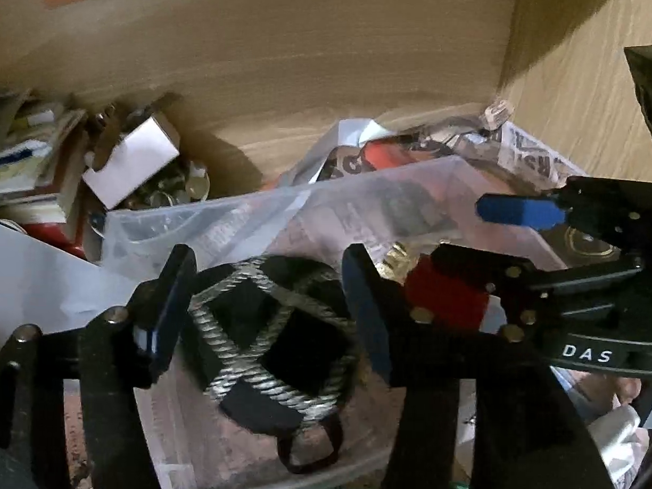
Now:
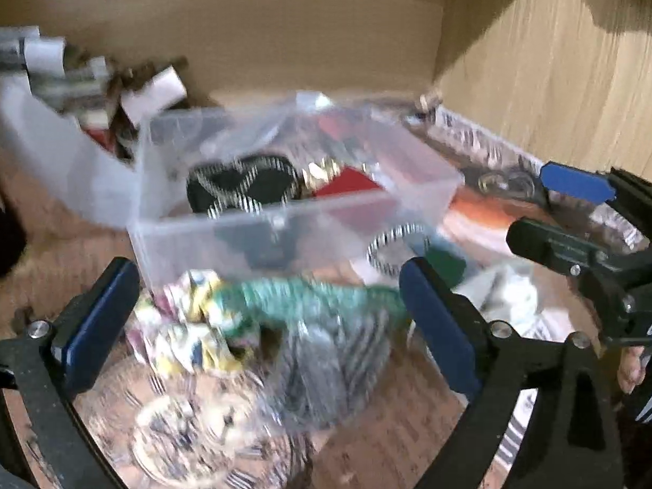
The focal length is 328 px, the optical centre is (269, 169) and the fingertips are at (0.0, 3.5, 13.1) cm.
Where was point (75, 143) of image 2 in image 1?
[22, 258]
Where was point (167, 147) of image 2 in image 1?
[157, 242]
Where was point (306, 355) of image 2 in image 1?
out of view
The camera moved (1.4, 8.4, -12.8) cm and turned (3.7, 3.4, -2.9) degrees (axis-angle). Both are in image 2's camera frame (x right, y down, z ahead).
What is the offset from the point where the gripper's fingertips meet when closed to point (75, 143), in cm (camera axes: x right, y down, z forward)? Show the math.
Same point in image 1: (22, 258)
Lens distortion: too large to triangulate
Estimated depth ≈ 27.9 cm
Right of the camera ≈ -18.9 cm
Down from the camera ≈ -2.5 cm
Offset = (right, down, depth) - fingertips = (-18.9, -2.5, 27.9) - (0.0, 3.5, 13.1) = (-18.9, -6.0, 14.8) cm
If I closed now, would that point be between the fingertips? no
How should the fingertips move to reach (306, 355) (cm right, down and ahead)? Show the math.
Same point in image 1: out of view, so can't triangulate
Estimated depth ≈ 14.7 cm
Right of the camera ≈ 1.9 cm
Down from the camera ≈ 9.5 cm
Offset = (right, down, depth) - fingertips = (1.9, 9.5, 14.7) - (0.0, 3.5, 13.1) = (1.9, 6.0, 1.6) cm
If I closed now, would that point be between the fingertips? no
